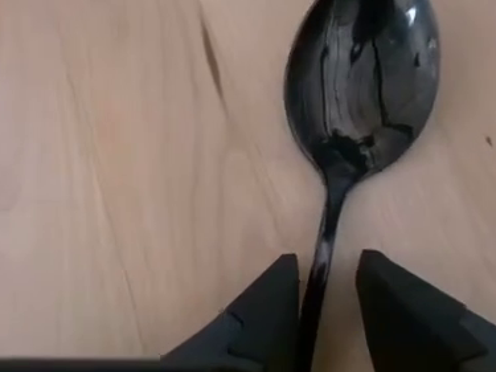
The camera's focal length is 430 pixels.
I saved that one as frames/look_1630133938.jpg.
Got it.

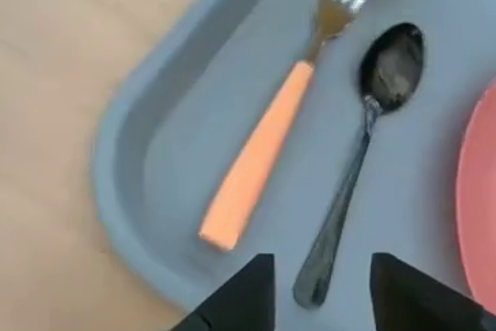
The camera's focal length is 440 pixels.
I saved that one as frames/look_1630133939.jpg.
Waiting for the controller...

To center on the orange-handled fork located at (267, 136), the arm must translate left.
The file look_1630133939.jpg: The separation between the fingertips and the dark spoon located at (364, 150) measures 15.5 cm.
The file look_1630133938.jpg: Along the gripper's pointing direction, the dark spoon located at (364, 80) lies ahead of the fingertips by 0.6 cm.
